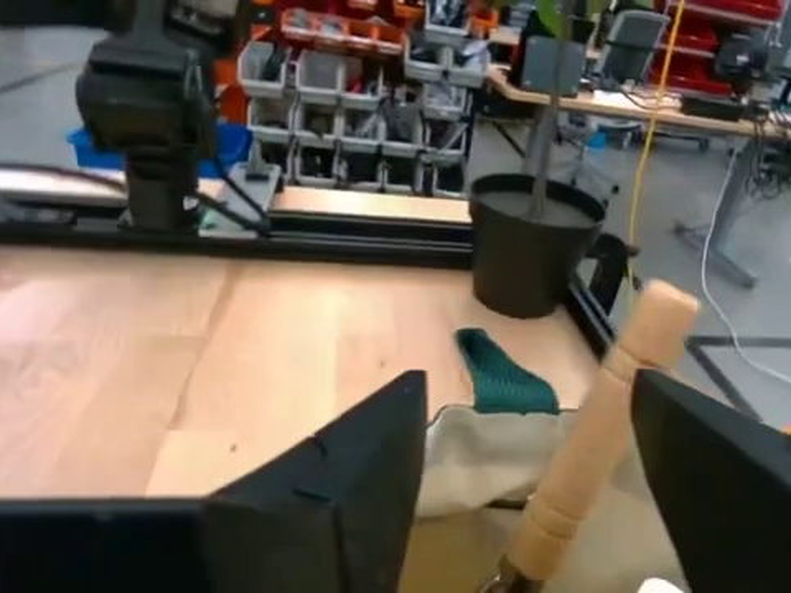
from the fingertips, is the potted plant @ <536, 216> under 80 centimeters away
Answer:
yep
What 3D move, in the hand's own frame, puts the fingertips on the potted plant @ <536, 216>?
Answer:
In the gripper frame, the offset from the fingertips to the potted plant @ <536, 216> is 4.0 centimeters to the right, 3.9 centimeters down and 35.5 centimeters forward.
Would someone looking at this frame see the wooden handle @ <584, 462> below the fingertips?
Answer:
Yep.
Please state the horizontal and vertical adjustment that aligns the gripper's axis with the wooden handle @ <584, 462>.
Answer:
It's 1.8 centimeters to the right and 3.5 centimeters down.
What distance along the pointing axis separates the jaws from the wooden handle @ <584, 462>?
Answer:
2.1 centimeters forward.
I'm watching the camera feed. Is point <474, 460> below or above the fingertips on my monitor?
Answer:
Point <474, 460> appears below the fingertips in the image.
